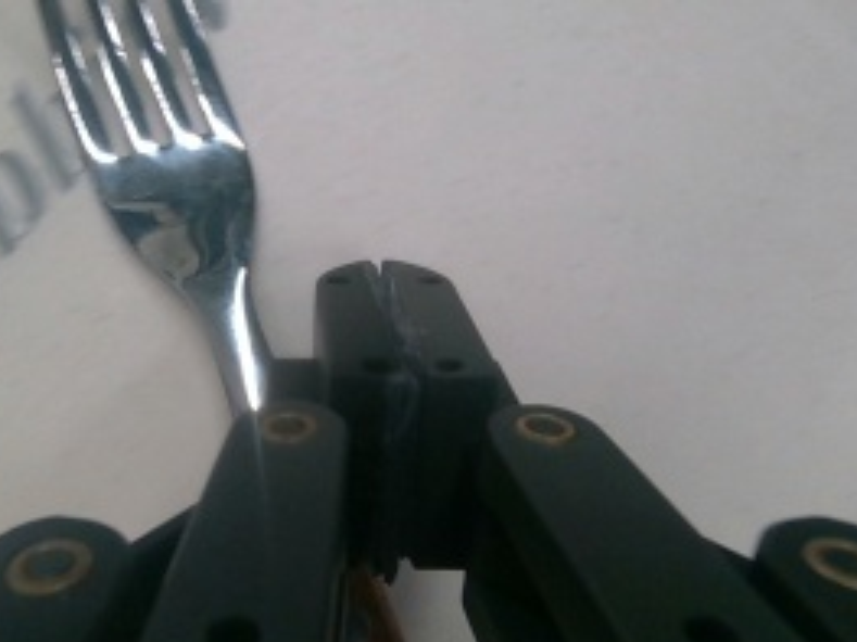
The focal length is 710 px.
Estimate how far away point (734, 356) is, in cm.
11.7
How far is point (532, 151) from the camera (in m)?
0.118
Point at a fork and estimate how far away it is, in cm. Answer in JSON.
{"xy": [158, 135], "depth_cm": 11.0}
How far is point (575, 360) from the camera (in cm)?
11.3
